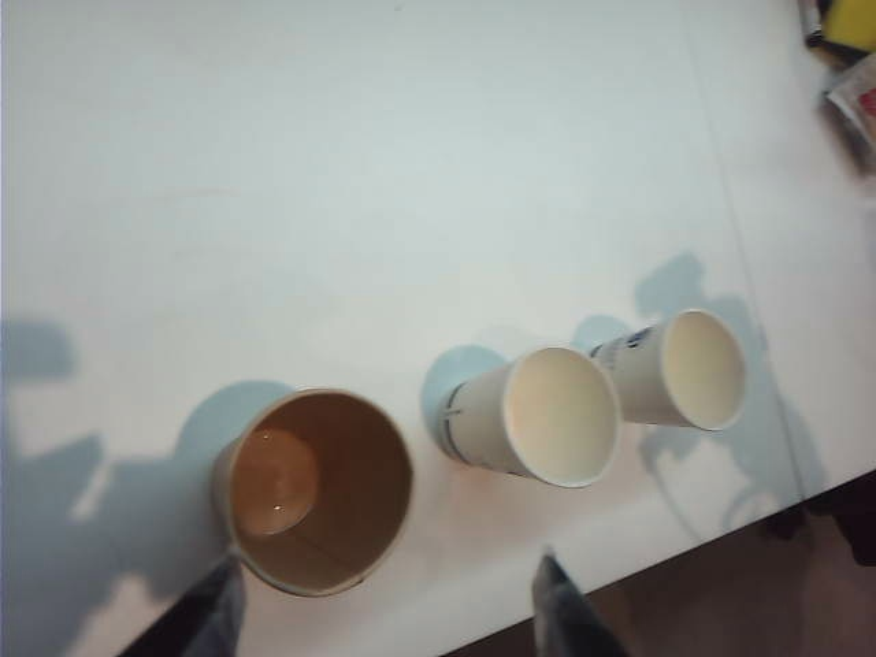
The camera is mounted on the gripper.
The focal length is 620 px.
<question>Suppose the white cup at (539, 418) stays put and the brown cup at (342, 472) gets nudged away from it. Seen from the camera, does the brown cup at (342, 472) slide right or left?</question>
<answer>left</answer>
<question>Suppose the white cup at (539, 418) is to be moved into the brown cup at (342, 472)'s column of the photo. Is the needed shift toward the left?</question>
<answer>yes</answer>
